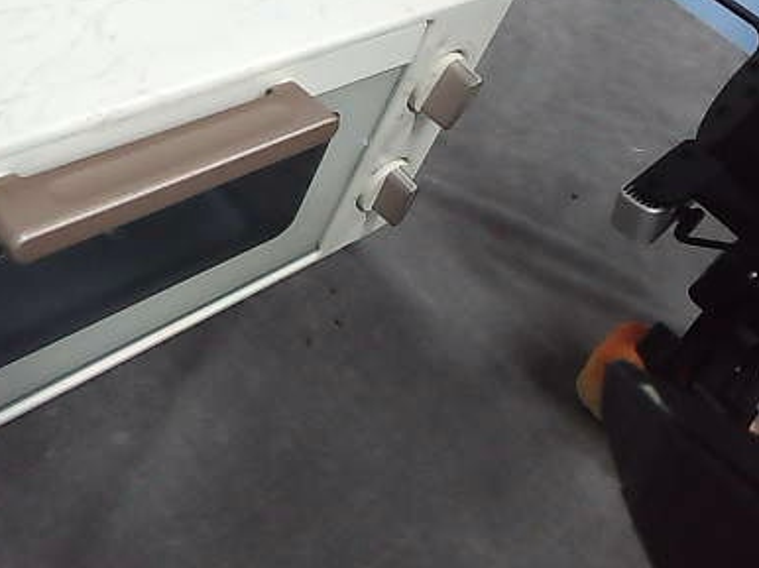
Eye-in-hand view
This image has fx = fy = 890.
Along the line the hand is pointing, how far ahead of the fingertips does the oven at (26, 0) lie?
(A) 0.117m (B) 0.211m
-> B
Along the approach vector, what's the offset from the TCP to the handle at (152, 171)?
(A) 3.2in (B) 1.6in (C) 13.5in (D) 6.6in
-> D
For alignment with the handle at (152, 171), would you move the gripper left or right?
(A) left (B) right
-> A
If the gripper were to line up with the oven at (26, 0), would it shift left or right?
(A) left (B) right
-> A
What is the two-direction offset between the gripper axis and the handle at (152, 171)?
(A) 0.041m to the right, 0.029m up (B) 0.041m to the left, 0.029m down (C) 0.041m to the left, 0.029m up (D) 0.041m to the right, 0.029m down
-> B
